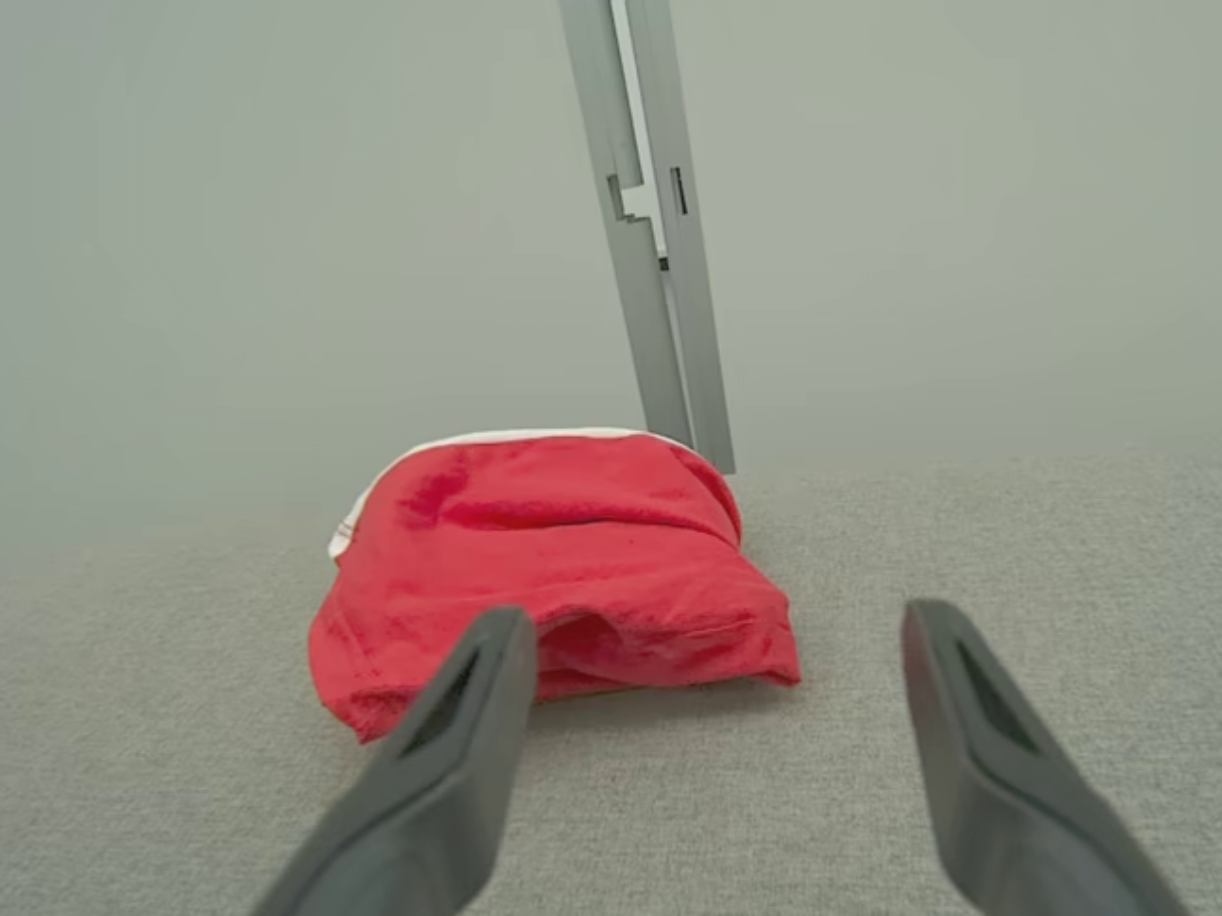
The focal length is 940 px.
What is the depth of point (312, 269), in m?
0.82
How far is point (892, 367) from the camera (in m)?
0.77
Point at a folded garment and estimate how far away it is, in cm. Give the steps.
Location: (552, 569)
Edge pixels: (324, 602), (741, 545)
Size in the image = sqrt((741 - 324)^2 + (602 - 545)^2) = 421 px
True size ≈ 15.3 cm
Depth = focal length * true size / size in the image = 940 * 15.3 / 421 = 34.2 cm
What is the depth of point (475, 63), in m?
0.72
